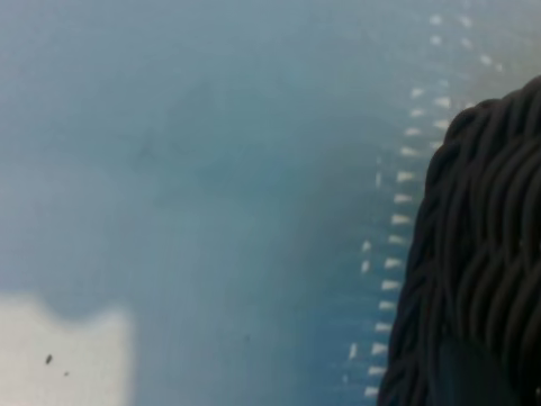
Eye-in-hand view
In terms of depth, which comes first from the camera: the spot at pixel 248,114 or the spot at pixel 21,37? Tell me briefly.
The spot at pixel 21,37 sits closer.
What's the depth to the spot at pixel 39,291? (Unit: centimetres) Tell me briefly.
The spot at pixel 39,291 sits about 14.4 centimeters away.
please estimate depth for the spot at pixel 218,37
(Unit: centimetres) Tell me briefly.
Looks like 15.7 centimeters.
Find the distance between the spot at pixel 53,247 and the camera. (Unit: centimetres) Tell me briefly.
About 14.4 centimeters.
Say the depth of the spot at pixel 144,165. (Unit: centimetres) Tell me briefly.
Depth: 15.2 centimeters.
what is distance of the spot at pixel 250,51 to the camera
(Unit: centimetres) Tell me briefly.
16.0 centimeters.
